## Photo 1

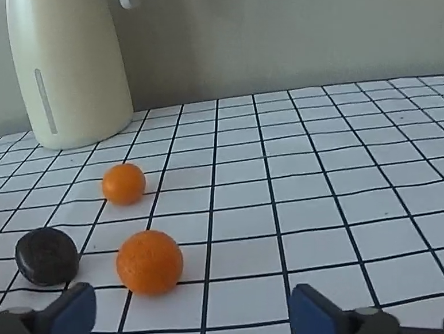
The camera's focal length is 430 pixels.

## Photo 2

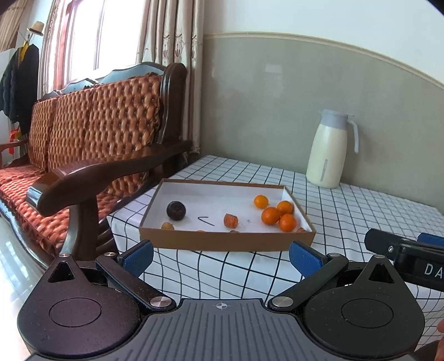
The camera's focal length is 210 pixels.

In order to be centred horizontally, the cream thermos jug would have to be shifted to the left.
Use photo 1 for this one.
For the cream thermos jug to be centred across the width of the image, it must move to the right.
